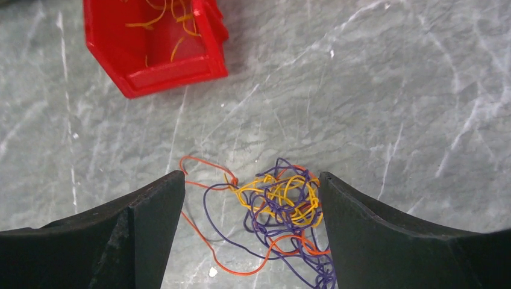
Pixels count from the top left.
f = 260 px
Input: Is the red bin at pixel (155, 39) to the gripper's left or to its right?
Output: Left
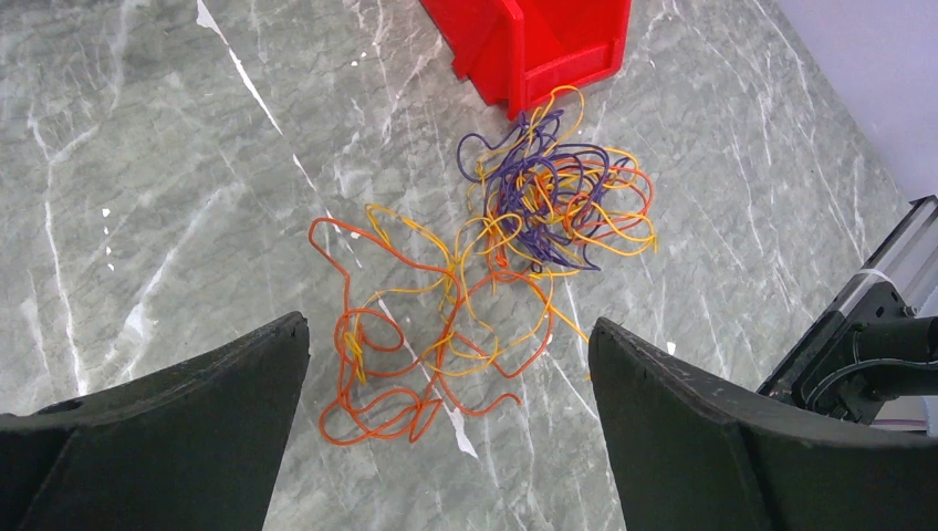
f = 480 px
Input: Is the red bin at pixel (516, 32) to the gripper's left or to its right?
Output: Right
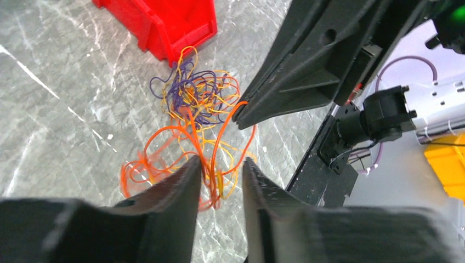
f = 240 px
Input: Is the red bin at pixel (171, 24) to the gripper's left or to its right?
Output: Left
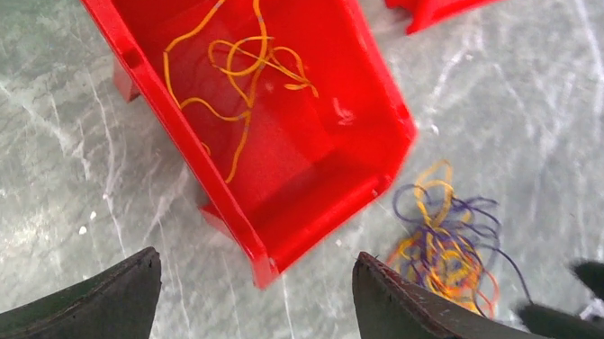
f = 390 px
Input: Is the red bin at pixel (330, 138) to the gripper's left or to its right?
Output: Right
